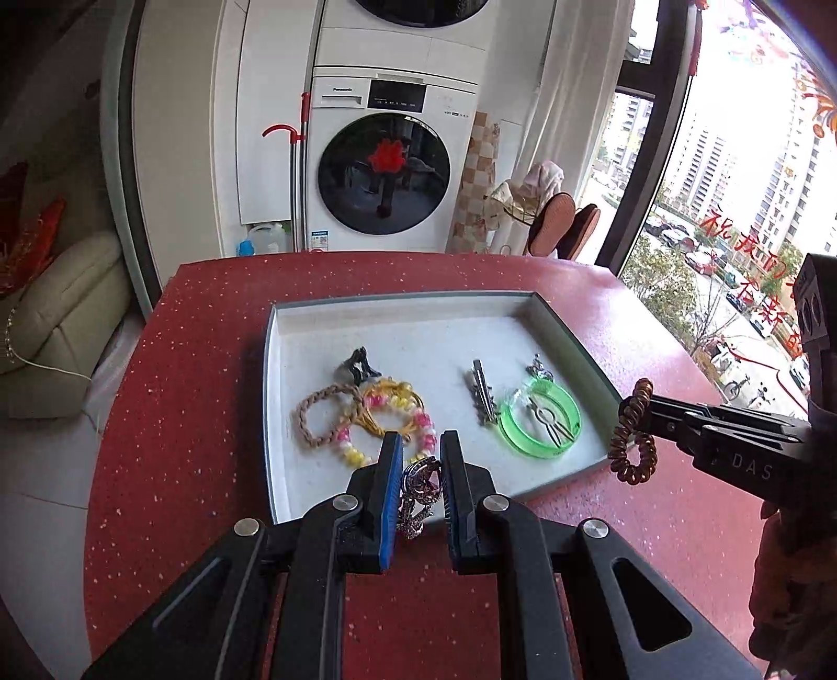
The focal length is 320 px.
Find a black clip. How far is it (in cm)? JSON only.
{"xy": [359, 364], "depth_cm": 27.0}
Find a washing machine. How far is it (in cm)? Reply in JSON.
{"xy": [387, 168], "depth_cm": 103.9}
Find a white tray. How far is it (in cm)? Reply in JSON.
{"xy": [272, 366], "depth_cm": 24.3}
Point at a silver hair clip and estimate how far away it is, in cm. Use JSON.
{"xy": [482, 393], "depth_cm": 27.2}
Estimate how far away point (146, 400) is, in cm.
21.6
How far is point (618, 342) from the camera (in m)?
0.391
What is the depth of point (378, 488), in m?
0.082
